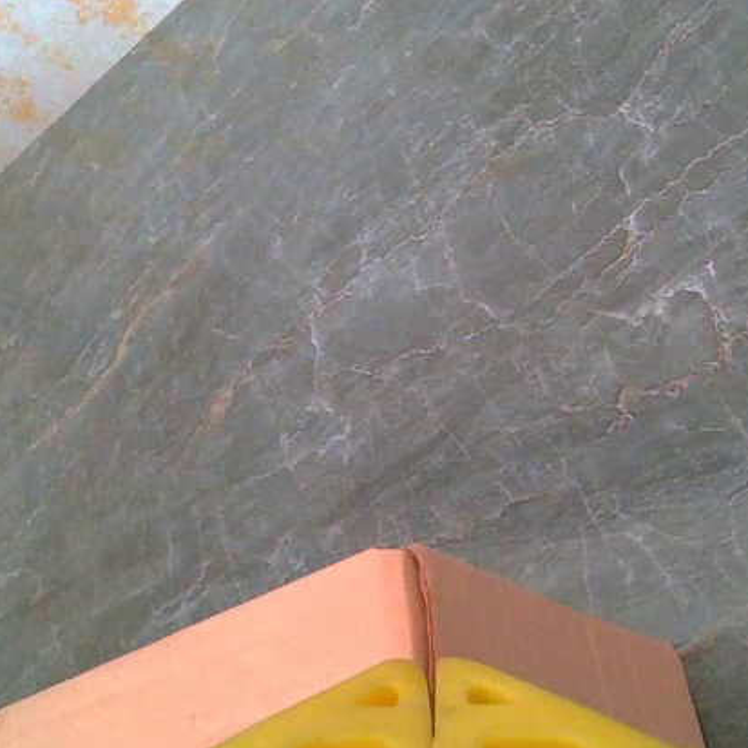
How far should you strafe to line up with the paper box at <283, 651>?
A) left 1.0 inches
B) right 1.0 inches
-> A) left 1.0 inches
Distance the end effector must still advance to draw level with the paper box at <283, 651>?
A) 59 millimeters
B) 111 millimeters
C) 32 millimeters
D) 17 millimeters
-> D) 17 millimeters
